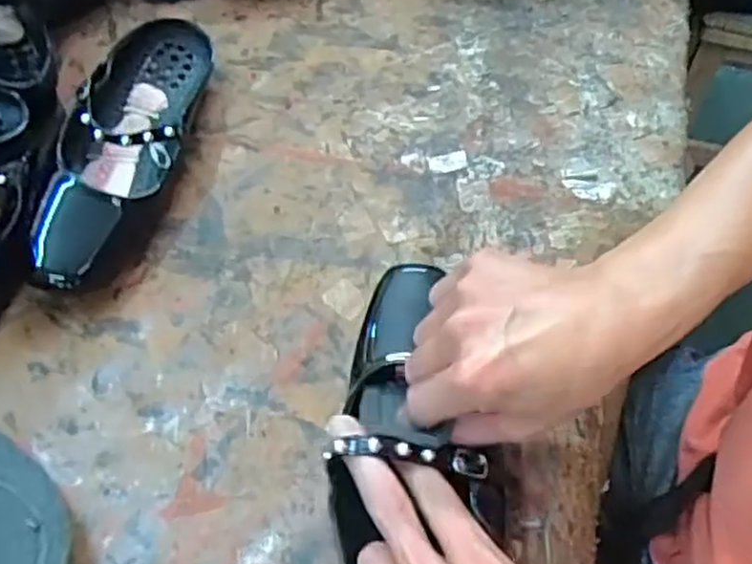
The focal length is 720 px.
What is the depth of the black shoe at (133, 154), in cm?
50.8
